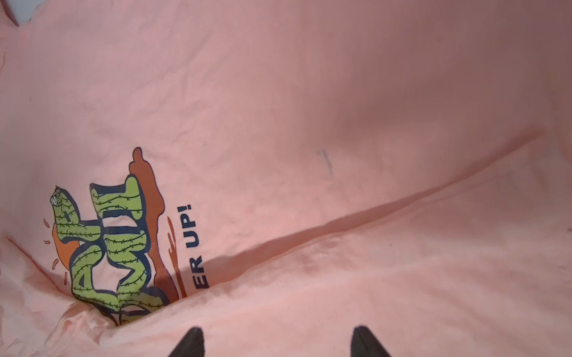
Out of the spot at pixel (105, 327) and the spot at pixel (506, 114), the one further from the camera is the spot at pixel (105, 327).
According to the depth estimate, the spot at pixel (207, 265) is 0.202 m from the camera.
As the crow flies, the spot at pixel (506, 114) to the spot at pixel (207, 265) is 0.195 m.
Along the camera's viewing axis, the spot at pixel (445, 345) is 0.142 m out.
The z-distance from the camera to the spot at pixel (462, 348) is 0.139 m.
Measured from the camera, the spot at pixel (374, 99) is 0.143 m away.
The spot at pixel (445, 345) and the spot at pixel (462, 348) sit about 0.007 m from each other.
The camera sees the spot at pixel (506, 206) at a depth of 0.125 m.
